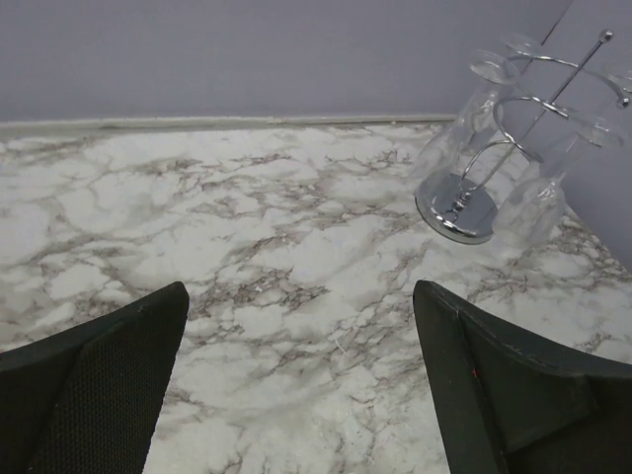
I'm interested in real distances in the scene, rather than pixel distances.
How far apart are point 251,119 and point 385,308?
1.321 ft

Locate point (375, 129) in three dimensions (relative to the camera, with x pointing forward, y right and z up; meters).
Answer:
(0.749, 0.109, 0.218)

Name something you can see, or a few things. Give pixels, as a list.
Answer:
- wine glass rack [462, 209]

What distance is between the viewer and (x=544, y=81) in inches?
31.88

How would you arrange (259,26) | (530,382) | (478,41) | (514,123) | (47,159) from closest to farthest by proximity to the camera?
(530,382) < (47,159) < (259,26) < (478,41) < (514,123)

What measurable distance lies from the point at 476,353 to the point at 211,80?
2.052 ft

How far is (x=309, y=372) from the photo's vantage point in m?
0.428

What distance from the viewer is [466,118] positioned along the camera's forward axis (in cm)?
51.9

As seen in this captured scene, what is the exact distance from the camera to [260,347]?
433mm

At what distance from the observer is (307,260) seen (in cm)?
52.1

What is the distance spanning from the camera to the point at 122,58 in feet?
1.757

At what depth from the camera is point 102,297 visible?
0.422 meters

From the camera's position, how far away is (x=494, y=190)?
2.378 feet

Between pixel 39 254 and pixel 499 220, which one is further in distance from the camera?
pixel 499 220

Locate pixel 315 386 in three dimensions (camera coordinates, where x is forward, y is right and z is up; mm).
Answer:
(421, -4, -157)

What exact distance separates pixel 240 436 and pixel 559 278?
54.1 cm

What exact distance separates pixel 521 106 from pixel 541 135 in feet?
0.295

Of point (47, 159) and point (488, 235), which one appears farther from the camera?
point (488, 235)
